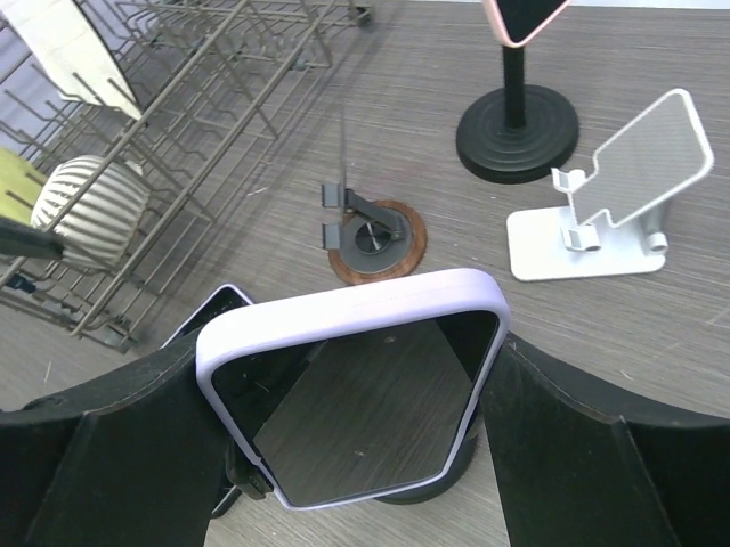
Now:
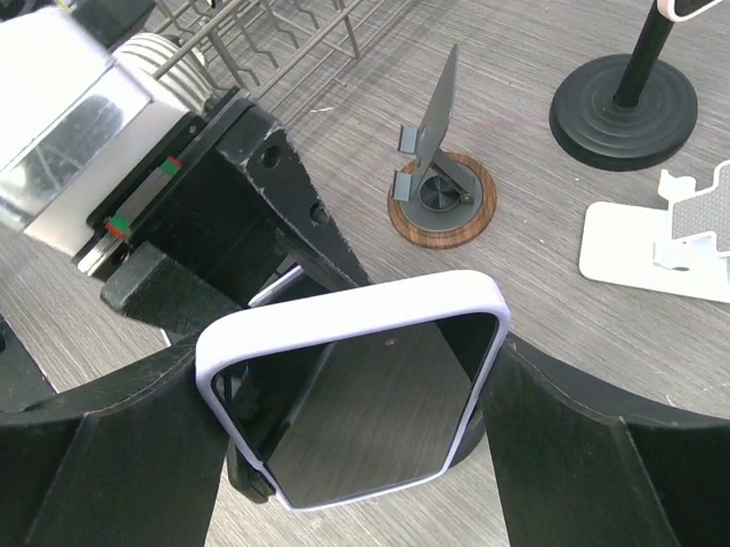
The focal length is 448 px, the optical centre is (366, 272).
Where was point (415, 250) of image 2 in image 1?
hidden
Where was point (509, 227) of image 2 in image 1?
[442, 253]
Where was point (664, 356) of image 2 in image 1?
[609, 334]
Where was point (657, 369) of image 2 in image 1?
[607, 349]
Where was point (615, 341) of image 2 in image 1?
[562, 332]
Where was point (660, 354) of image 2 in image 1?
[606, 334]
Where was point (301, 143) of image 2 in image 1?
[243, 224]
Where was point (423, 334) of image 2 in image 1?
on the gripper
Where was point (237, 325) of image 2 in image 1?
moved
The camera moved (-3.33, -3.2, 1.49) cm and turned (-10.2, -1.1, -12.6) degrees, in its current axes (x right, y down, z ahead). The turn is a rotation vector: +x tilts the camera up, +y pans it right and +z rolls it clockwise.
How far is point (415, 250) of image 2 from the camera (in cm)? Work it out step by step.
Match in image 1: hidden, so can't triangulate
Estimated depth ≈ 37.8 cm
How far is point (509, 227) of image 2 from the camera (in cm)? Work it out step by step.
Match in image 1: (442, 253)
Lens distortion: small
Corrected for the turn = (442, 253) rotated by (10.2, 1.1, 12.6) degrees = (464, 191)
Disparity in x = 464 − 509 = -45 px
Pixels from centre = 464 − 366 = 98 px
Depth = (focal length × move right − pixels from centre × move ahead) / disparity = (448 × (-3.33) − 98 × 1.49) / (-45) = (-1491.84 − 146.02) / (-45) = -1637.86 / (-45) = 36.4 cm
